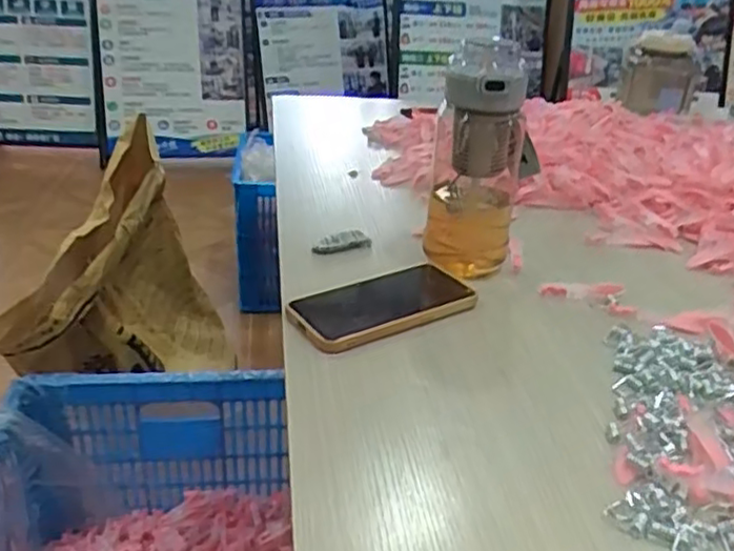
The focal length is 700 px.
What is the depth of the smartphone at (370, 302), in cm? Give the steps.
Edges: (299, 329), (465, 283)
True size parallel to the image plane ≈ 14.8 cm
Size in pixels = √((465 − 299)² + (329 − 283)²) = 172 px
Distance from the camera = focal length × true size / size in pixels = 700 × 14.8 / 172 = 60.2 cm
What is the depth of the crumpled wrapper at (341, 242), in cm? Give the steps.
Edges: (311, 249), (370, 239)
True size parallel to the image plane ≈ 6.0 cm
Size in pixels = √((370 − 311)² + (249 − 239)²) = 60 px
Distance from the camera = focal length × true size / size in pixels = 700 × 6.0 / 60 = 70.0 cm
